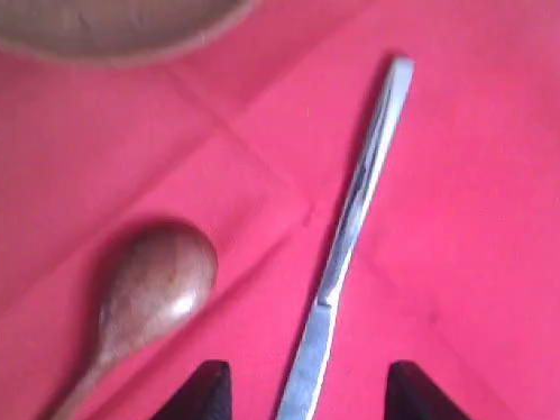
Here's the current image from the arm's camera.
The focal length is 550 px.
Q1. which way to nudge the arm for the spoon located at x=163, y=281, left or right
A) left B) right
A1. A

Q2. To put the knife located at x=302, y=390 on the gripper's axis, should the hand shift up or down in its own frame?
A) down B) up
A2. A

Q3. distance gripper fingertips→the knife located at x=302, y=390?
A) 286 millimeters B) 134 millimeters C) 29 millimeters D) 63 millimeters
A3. B

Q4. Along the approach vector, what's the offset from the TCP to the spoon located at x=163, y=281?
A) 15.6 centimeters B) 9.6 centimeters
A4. B

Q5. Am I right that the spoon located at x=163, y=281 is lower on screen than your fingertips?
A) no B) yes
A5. A

